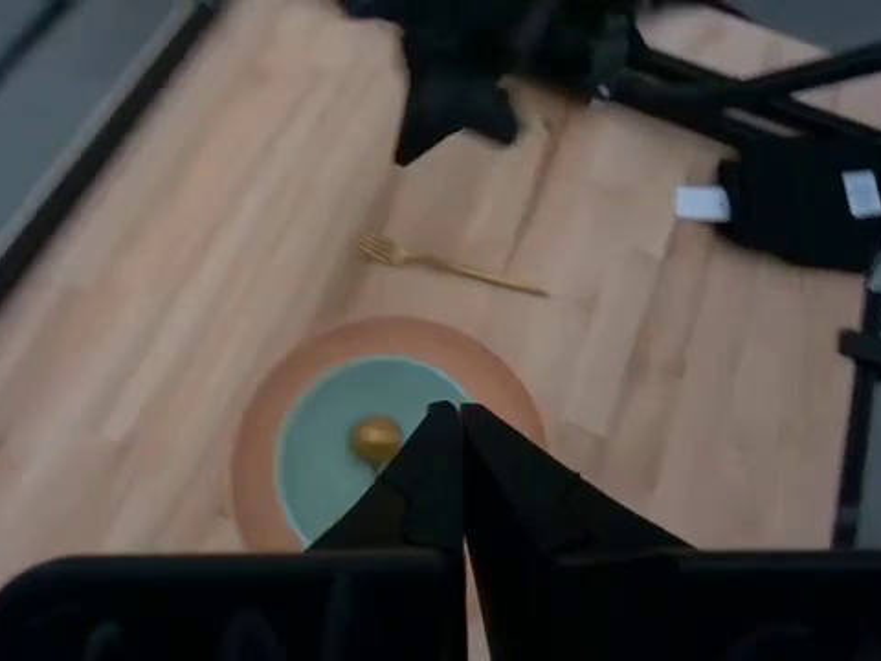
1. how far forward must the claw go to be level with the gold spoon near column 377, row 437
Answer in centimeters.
Only counting the approach direction, the gold spoon near column 377, row 437 is forward of the fingertip plane by 30.6 centimeters.
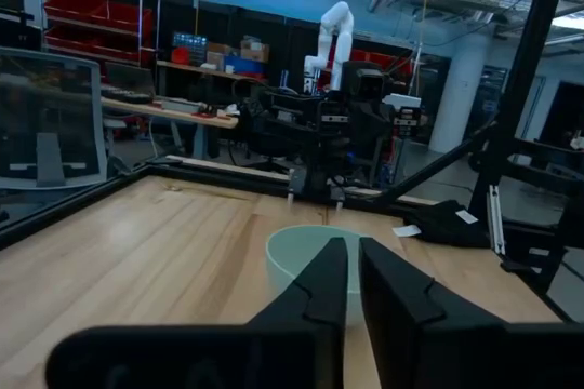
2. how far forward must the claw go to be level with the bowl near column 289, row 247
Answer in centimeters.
Only counting the approach direction, the bowl near column 289, row 247 is forward of the fingertip plane by 25.0 centimeters.
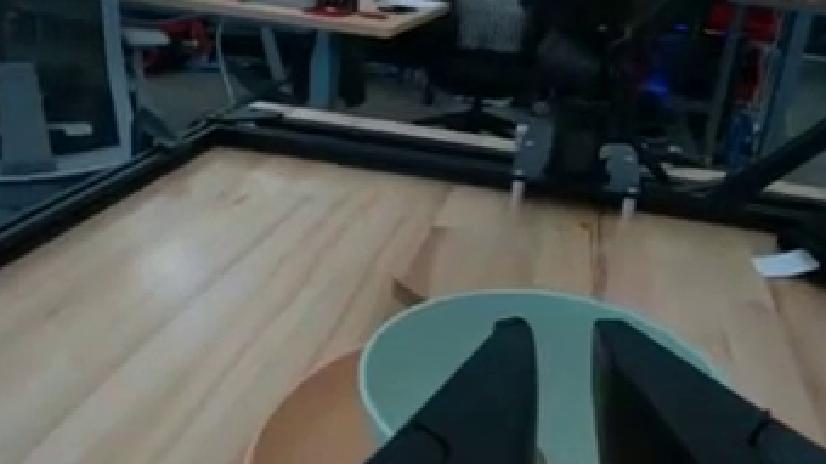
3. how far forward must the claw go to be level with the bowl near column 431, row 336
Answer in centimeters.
Only counting the approach direction, the bowl near column 431, row 336 is forward of the fingertip plane by 22.2 centimeters.
